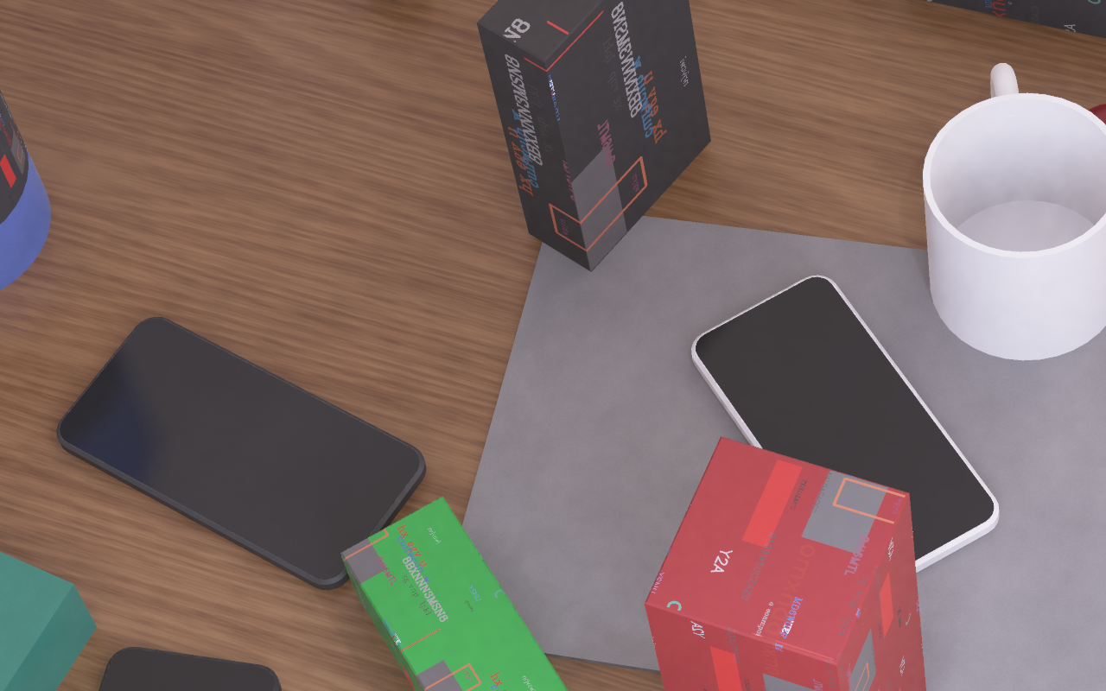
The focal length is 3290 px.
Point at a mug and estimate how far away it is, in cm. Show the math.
Location: (1019, 203)
Opposite edges: (1014, 74), (1014, 358)
Apparent size = 358 − 74 = 284 px
True size ≈ 12.4 cm
Distance from the camera = focal length × true size ÷ apparent size = 3290 × 12.4 ÷ 284 = 143.6 cm
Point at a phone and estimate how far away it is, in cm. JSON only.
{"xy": [241, 451], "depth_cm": 146.0}
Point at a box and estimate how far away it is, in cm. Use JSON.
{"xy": [594, 111], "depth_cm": 141.7}
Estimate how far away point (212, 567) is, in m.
1.44
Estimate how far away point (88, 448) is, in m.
1.47
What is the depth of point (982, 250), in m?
1.38
